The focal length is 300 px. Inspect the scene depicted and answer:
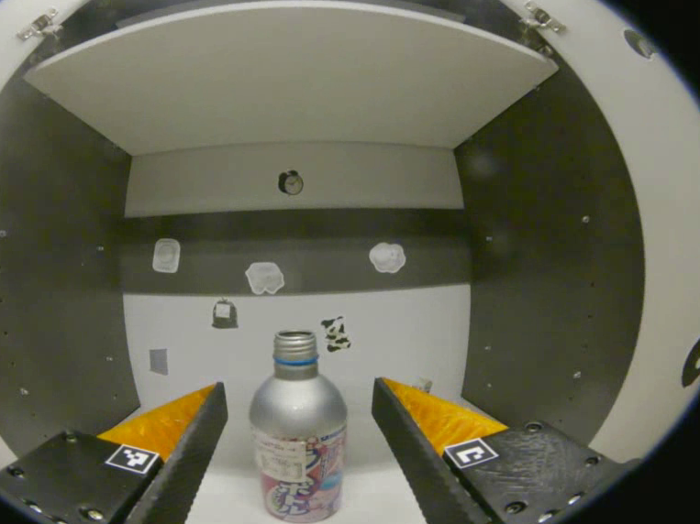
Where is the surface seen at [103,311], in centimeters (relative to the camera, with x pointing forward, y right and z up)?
(24.3, -27.8, -6.8)

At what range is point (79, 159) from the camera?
0.615ft

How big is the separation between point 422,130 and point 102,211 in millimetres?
405

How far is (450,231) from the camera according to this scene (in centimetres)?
36.6

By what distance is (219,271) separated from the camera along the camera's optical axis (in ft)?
1.010

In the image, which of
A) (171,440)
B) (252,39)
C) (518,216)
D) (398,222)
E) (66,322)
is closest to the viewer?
(171,440)

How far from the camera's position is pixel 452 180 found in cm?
37.1

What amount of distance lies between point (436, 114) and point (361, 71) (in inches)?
4.59

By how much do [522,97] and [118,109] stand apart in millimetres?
422

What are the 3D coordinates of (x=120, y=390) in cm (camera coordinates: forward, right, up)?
(25.0, -27.7, -19.2)

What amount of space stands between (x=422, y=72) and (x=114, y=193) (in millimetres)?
378

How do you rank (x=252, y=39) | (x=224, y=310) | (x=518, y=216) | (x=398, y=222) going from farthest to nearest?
(x=398, y=222)
(x=224, y=310)
(x=518, y=216)
(x=252, y=39)

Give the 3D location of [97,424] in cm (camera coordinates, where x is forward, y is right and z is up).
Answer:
(18.3, -26.5, -21.5)

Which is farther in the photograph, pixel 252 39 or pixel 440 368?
pixel 440 368

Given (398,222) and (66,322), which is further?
(398,222)

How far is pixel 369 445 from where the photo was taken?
28.5 cm

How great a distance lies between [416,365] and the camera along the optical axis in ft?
1.178

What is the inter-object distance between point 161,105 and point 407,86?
0.245 m

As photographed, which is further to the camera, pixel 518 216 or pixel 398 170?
pixel 398 170

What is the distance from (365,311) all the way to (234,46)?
333 millimetres

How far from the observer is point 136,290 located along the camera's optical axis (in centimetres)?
28.6

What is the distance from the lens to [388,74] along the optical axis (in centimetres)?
21.3

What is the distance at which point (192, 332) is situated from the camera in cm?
30.1
